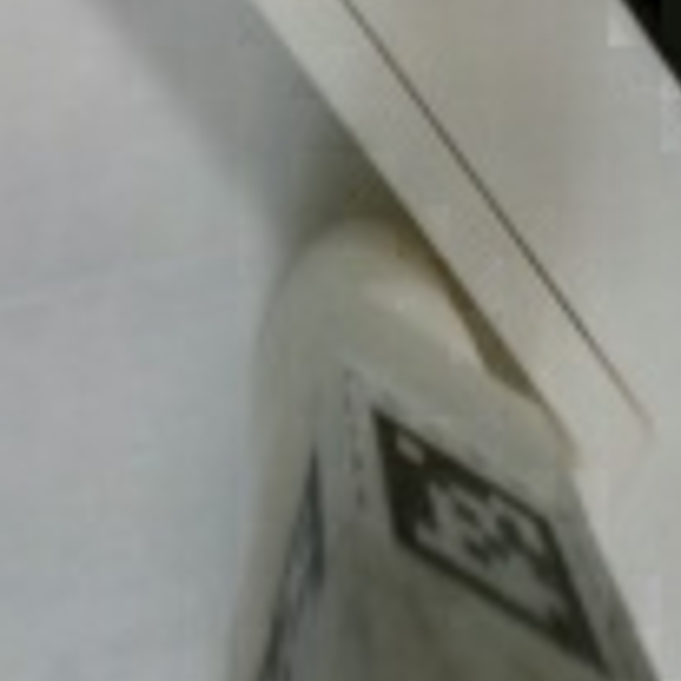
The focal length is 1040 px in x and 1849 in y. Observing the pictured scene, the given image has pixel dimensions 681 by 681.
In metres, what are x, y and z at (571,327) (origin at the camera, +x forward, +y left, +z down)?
(0.133, -0.030, -0.001)

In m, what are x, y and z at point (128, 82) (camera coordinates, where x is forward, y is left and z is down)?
(0.150, 0.030, -0.021)

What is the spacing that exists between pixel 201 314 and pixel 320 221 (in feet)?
0.064

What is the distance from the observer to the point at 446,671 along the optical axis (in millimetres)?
71

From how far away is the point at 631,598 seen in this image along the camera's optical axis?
139 mm

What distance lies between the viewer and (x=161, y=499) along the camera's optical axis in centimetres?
15.9

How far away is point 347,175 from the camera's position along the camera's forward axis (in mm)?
154

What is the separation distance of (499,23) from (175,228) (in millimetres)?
52

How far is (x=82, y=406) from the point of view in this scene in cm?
15.6

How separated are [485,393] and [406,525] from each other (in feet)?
0.140

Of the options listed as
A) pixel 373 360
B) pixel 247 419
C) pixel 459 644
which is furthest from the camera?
pixel 247 419

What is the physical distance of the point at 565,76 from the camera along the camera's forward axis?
0.421ft

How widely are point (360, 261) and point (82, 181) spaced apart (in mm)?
42

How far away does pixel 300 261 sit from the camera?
15.3 cm

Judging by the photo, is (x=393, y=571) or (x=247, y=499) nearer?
(x=393, y=571)

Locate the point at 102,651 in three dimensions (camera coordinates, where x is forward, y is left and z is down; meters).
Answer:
(0.162, 0.037, 0.027)

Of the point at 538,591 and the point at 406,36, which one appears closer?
the point at 538,591

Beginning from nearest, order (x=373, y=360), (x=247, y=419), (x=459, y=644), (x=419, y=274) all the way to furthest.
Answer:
(x=459, y=644), (x=373, y=360), (x=419, y=274), (x=247, y=419)

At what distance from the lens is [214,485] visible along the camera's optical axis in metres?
0.160

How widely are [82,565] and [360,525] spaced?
0.089 meters

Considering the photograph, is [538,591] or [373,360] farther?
[373,360]

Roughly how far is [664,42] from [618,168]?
3.3 centimetres

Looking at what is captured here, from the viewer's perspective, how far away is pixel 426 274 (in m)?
0.138
